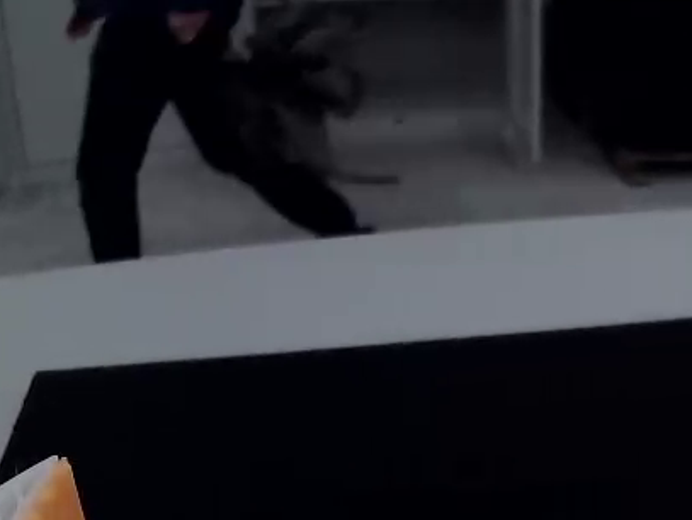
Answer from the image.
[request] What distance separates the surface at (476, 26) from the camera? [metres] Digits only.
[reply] 3.678
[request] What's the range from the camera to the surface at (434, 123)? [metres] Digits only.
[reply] 3.743
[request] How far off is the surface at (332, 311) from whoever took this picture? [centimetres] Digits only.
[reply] 89.2
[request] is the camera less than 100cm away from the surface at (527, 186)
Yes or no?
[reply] No
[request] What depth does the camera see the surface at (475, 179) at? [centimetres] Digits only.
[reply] 317.2
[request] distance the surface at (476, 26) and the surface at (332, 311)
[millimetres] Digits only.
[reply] 3008
